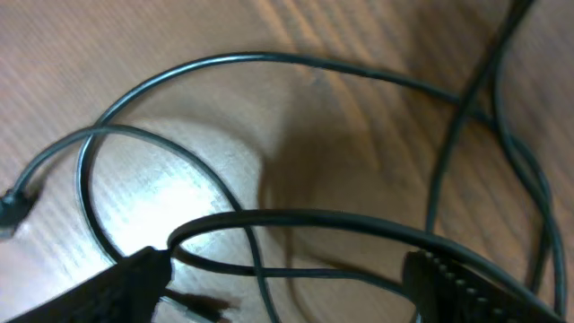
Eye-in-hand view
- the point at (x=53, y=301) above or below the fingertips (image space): Below
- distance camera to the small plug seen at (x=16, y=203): 16 centimeters
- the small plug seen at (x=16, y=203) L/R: Left
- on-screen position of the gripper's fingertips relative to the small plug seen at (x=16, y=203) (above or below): Below
